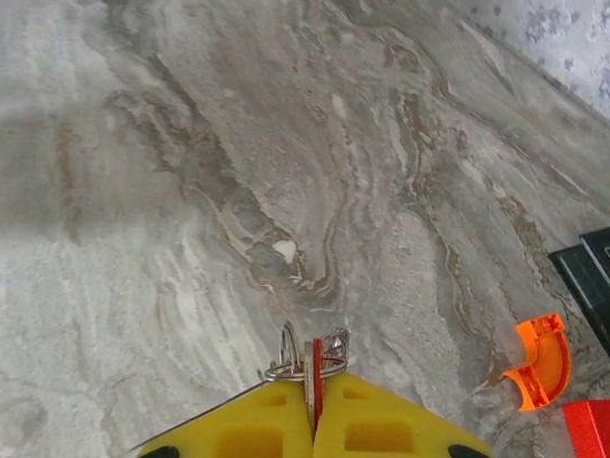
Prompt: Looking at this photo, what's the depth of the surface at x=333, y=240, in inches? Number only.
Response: 14.9

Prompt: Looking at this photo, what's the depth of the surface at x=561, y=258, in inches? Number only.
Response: 15.9

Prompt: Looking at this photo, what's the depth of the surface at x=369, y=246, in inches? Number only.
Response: 15.1

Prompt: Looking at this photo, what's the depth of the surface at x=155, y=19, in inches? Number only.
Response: 18.3

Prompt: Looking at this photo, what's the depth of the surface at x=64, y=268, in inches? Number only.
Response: 12.8

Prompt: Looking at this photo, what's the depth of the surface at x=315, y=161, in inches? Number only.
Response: 16.4

